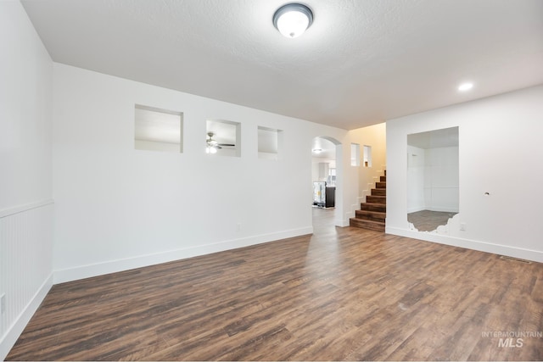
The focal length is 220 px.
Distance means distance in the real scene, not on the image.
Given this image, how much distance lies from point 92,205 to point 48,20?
1.90m

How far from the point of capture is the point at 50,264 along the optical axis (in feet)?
7.83

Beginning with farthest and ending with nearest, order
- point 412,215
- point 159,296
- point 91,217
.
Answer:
point 412,215 > point 91,217 > point 159,296

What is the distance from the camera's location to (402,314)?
76.0 inches

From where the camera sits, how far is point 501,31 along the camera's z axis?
1.97 m

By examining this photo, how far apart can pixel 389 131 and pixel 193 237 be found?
15.3 feet

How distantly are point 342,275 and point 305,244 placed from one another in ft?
4.60

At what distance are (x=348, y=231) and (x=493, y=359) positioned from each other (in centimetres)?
368

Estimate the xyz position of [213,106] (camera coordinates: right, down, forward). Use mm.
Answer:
(-976, -1254, 3631)

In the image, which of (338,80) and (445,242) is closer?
(338,80)

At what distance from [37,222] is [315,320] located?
2671mm

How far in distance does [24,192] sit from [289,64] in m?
2.77

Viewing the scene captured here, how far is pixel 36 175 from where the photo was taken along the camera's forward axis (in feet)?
6.70

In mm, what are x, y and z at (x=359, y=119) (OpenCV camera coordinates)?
(1952, -1358, 4805)

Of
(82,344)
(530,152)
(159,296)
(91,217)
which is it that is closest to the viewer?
(82,344)

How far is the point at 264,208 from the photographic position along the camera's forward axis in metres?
4.25

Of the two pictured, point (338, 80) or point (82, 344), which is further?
point (338, 80)

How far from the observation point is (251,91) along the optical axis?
10.8 ft

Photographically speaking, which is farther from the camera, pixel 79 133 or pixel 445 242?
pixel 445 242

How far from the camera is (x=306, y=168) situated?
16.1 ft

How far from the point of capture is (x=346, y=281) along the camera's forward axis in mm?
2580

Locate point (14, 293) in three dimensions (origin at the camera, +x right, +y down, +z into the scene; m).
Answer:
(-1.88, 0.83, 1.58)

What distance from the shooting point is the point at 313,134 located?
16.6 feet
